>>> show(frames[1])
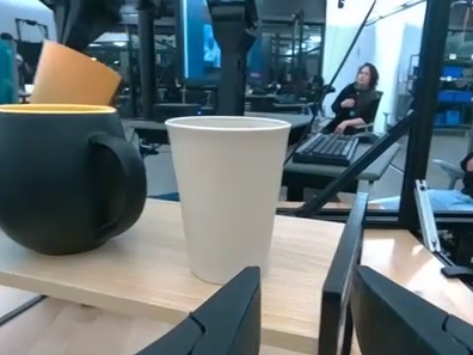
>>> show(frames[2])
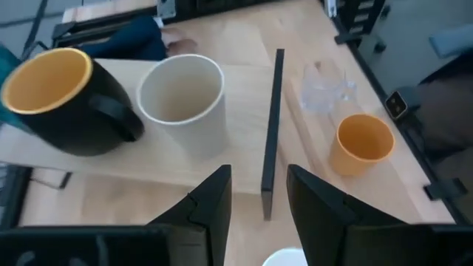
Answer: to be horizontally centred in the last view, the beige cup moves left.
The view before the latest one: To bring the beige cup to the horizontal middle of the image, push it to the right.
